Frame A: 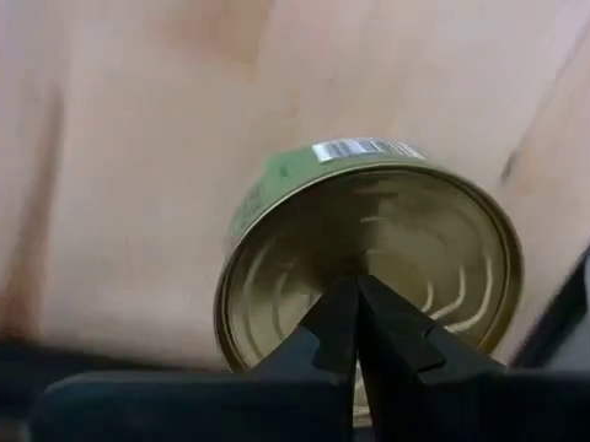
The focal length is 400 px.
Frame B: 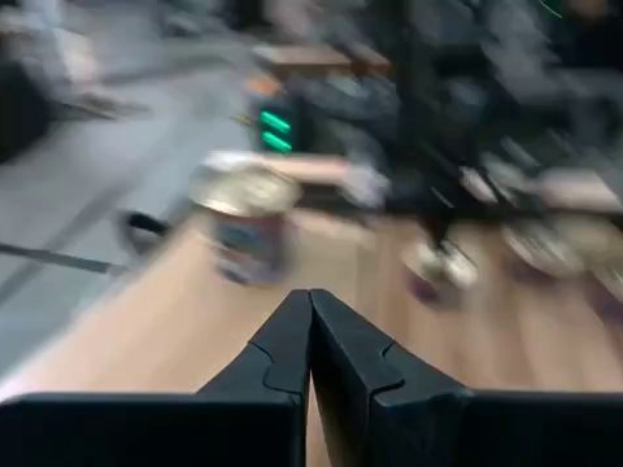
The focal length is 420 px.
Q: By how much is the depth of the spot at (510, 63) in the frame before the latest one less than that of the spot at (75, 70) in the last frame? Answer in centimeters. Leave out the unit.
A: 364.0
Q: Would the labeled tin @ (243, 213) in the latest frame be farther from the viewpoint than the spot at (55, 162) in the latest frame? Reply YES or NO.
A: NO
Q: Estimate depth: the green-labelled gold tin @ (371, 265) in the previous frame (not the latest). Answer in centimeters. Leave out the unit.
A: 11.0
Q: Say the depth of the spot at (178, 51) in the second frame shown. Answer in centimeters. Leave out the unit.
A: 478.0
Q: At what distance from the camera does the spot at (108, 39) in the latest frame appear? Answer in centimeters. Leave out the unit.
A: 464.7
